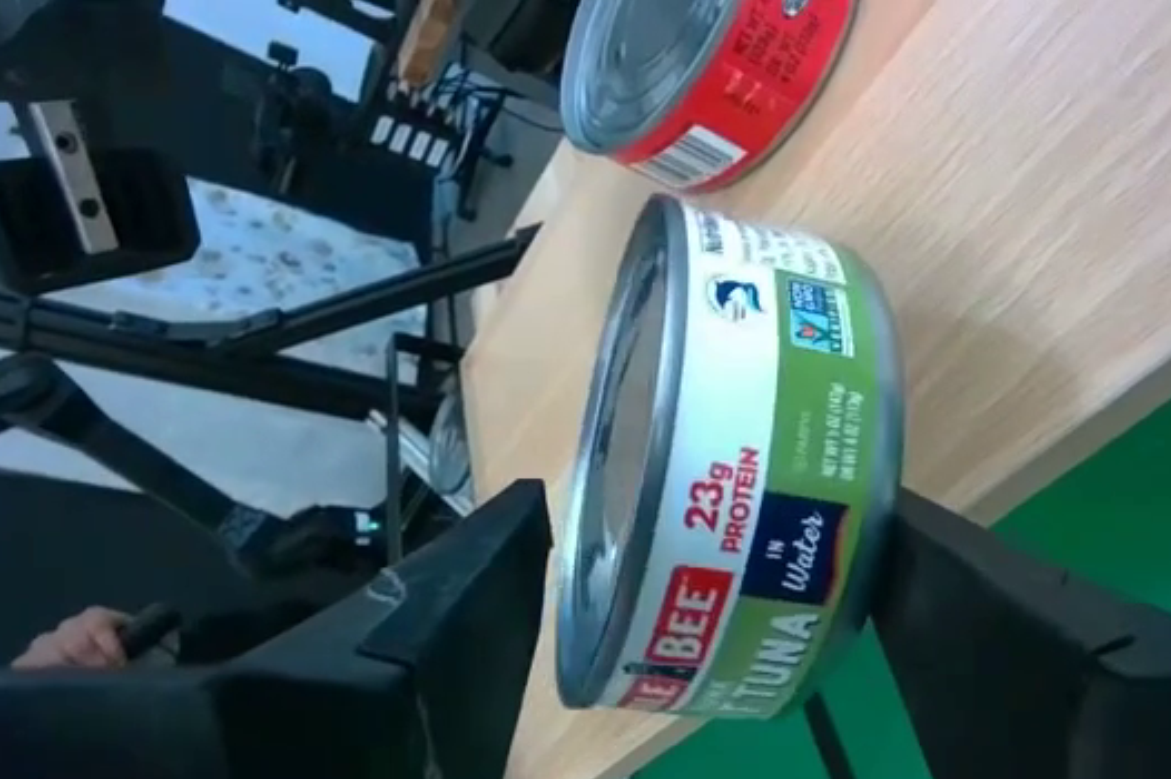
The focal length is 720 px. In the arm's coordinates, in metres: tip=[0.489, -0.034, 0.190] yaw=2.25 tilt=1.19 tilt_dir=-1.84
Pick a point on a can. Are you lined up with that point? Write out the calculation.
Can: at (733, 486)
Spot straight below the gripper: (909, 555)
Offset right in the picture ≈ 0.019 m (measured in the arm's xy plane; from this camera angle, the point appears left of the landing spot)
Offset up in the picture ≈ -0.005 m (measured in the arm's xy plane; from this camera angle, the point appears above the landing spot)
Picture right, in the arm's axes = (cos(yaw), sin(yaw)) = (cos(2.25), sin(2.25)) = (-0.628, 0.778)
Picture up, in the arm's axes = (-sin(yaw), cos(yaw)) = (-0.778, -0.628)
Move = offset right × picture right + offset up × picture up = 0.019 × (-0.628, 0.778) + (-0.005) × (-0.778, -0.628) = (-0.008, 0.018) m
New position = tip + move = (0.489, -0.034) + (-0.008, 0.018) = (0.481, -0.016) m
Distance to move = √((-0.008)² + 0.018²) = 0.01970 m
Lined up (within 0.02 m)? 0.01970 < 0.02, so yes
